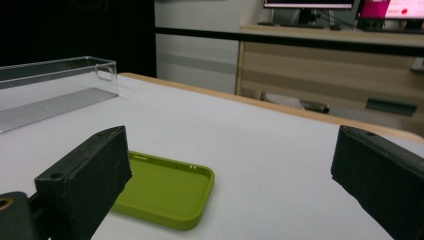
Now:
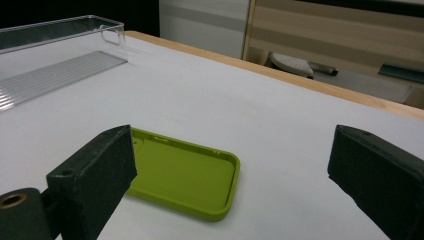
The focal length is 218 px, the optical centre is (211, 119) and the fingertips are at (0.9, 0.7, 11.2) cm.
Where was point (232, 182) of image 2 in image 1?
[205, 192]
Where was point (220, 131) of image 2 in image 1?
[199, 150]
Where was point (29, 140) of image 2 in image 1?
[10, 162]
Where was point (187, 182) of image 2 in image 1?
[161, 194]
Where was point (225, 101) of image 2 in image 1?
[208, 126]
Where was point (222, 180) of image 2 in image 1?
[196, 192]
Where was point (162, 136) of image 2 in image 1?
[142, 154]
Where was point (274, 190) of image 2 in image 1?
[249, 200]
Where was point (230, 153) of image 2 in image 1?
[206, 167]
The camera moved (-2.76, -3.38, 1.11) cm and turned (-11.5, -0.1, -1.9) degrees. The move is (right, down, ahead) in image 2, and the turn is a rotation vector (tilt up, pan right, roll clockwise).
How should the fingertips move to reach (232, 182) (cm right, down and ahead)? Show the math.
Same point in image 1: (205, 192)
Lens distortion: small
Corrected for the turn = (205, 192) rotated by (11.5, 0.1, 1.9) degrees = (204, 146)
Shift in y = 146 - 182 = -36 px
Pixels from centre = 146 - 119 = 27 px
Depth = (focal length * move down - pixels from centre * move ahead) / shift = (218 * (-3.38) - 27 * 1.11) / (-36) = (-736.84 - 29.97) / (-36) = -766.81 / (-36) = 21.3 cm
Right of the camera = (x - centre x) * depth / focal length = (232 - 211) * 21.3 / 218 = 2.1 cm
Down from the camera = (y - centre y) * depth / focal length = (182 - 119) * 21.3 / 218 = 6.2 cm
Offset = (right, down, depth) - fingertips = (2.1, 6.2, 21.3) - (0.9, 0.7, 11.2) = (1.2, 5.5, 10.1) cm
Is that point where the fingertips would close? no
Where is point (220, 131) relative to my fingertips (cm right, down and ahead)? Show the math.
Same point in image 1: (199, 150)
Lens distortion: small
Corrected for the turn = (199, 150) rotated by (11.5, 0.1, 1.9) degrees = (199, 106)
Shift in y = 106 - 131 = -25 px
Pixels from centre = 106 - 119 = -13 px
Depth = (focal length * move down - pixels from centre * move ahead) / shift = (218 * (-3.38) - (-13) * 1.11) / (-25) = (-736.84 - (-14.43)) / (-25) = -722.41 / (-25) = 28.9 cm
Right of the camera = (x - centre x) * depth / focal length = (220 - 211) * 28.9 / 218 = 1.2 cm
Down from the camera = (y - centre y) * depth / focal length = (131 - 119) * 28.9 / 218 = 1.6 cm
Offset = (right, down, depth) - fingertips = (1.2, 1.6, 28.9) - (0.9, 0.7, 11.2) = (0.3, 0.9, 17.7) cm
Is that point where the fingertips would close? no
